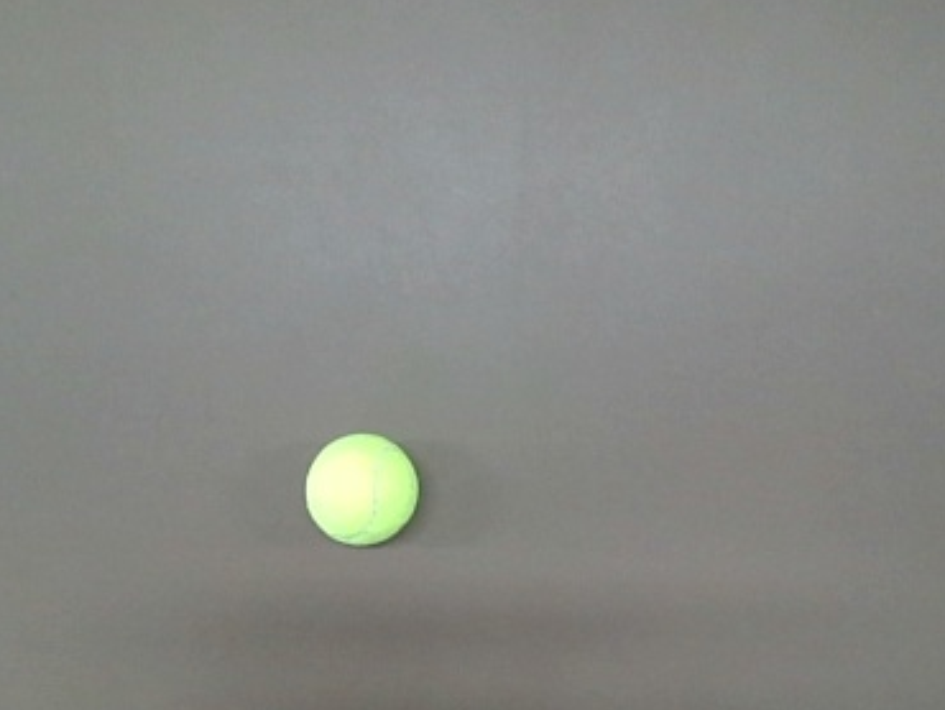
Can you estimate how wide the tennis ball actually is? 6.4 cm
